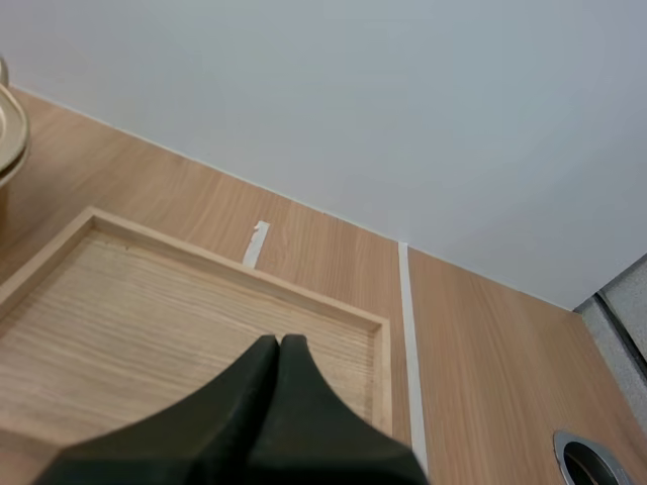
Please compare the spot at column 309, row 414 and the spot at column 450, row 373 and say which is nearer to the camera. Reply in plain English.
Going with the spot at column 309, row 414.
dist the spot at column 450, row 373 to the spot at column 357, row 44? Reply in plain English.
About 308 millimeters, straight-line.
Which one is more in the foreground, the spot at column 439, row 131 or the spot at column 336, row 322? Reply in plain English.
Looks like the spot at column 336, row 322.
How far off is the spot at column 290, row 54 from whoever took this picture? Reply in plain English.
I'd say 357 millimeters.
Which one is closer up, the spot at column 357, row 44 or the spot at column 623, row 184? Reply in plain English.
The spot at column 357, row 44 is nearer.
Any idea how far the spot at column 439, row 131 is from the spot at column 290, row 54? Reply in plain English.
approx 161 millimeters
Using depth, how far is the spot at column 623, row 184 from the spot at column 309, row 414? Reply in plain English.
The distance is about 462 millimeters.
